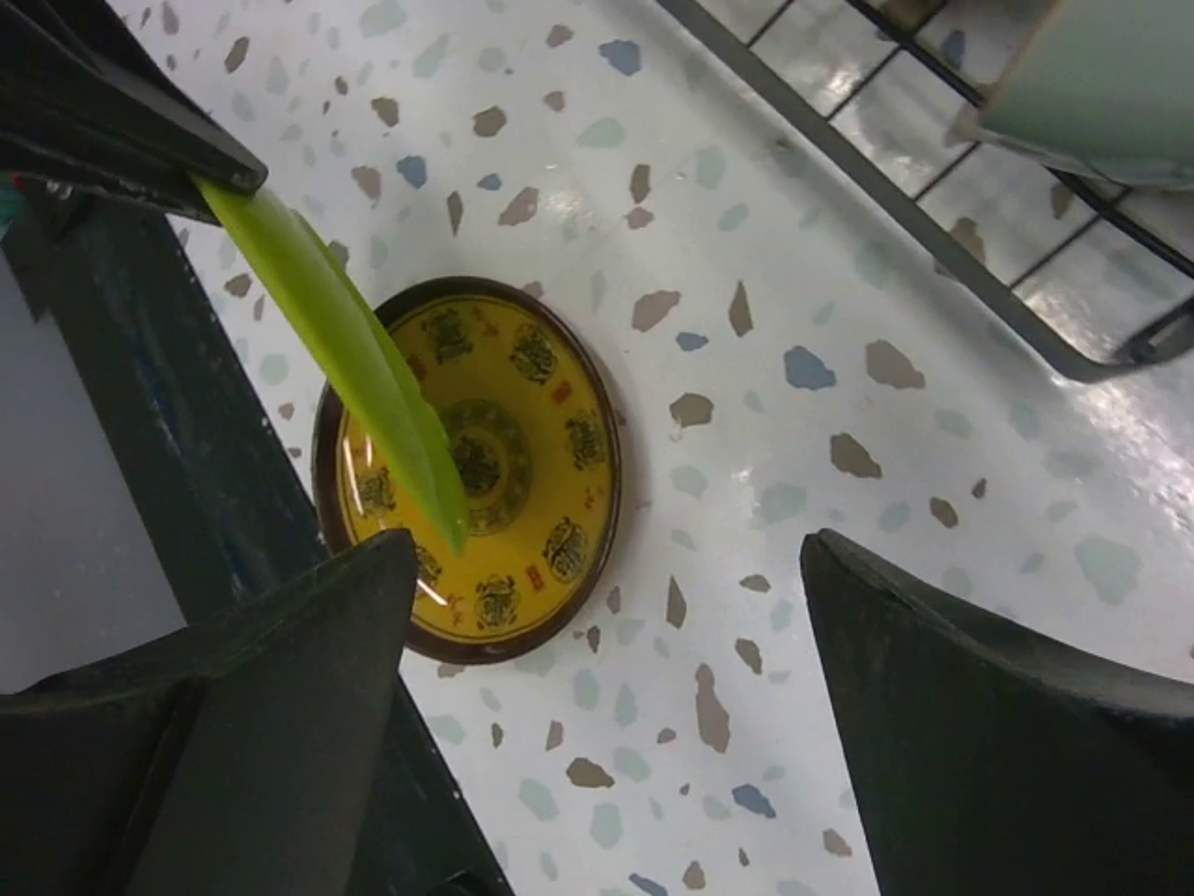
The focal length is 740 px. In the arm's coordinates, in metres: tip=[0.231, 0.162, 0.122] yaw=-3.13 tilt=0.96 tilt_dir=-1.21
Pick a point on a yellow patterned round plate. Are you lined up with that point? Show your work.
Yellow patterned round plate: at (512, 383)
Spot straight below the gripper: (758, 511)
Offset right in the picture ≈ -0.096 m
Offset up in the picture ≈ 0.048 m
Picture right, in the arm's axes = (cos(yaw), sin(yaw)) = (cos(-3.13), sin(-3.13)) = (-1.000, -0.012)
Picture up, in the arm's axes = (-sin(yaw), cos(yaw)) = (0.012, -1.000)
Move = offset right × picture right + offset up × picture up = -0.096 × (-1.000, -0.012) + 0.048 × (0.012, -1.000) = (0.097, -0.047) m
New position = tip + move = (0.231, 0.162) + (0.097, -0.047) = (0.328, 0.115) m
Distance to move = √(0.097² + (-0.047)²) = 0.108 m
Lined up (within 0.02 m)? 0.108 ≥ 0.02, so no
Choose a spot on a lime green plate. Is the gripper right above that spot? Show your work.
Lime green plate: at (305, 279)
Spot straight below the gripper: (758, 511)
Offset right in the picture ≈ -0.067 m
Offset up in the picture ≈ 0.059 m
Picture right, in the arm's axes = (cos(yaw), sin(yaw)) = (cos(-3.13), sin(-3.13)) = (-1.000, -0.012)
Picture up, in the arm's axes = (-sin(yaw), cos(yaw)) = (0.012, -1.000)
Move = offset right × picture right + offset up × picture up = -0.067 × (-1.000, -0.012) + 0.059 × (0.012, -1.000) = (0.068, -0.058) m
New position = tip + move = (0.231, 0.162) + (0.068, -0.058) = (0.299, 0.104) m
Distance to move = √(0.068² + (-0.058)²) = 0.089 m
Lined up (within 0.02 m)? 0.089 ≥ 0.02, so no
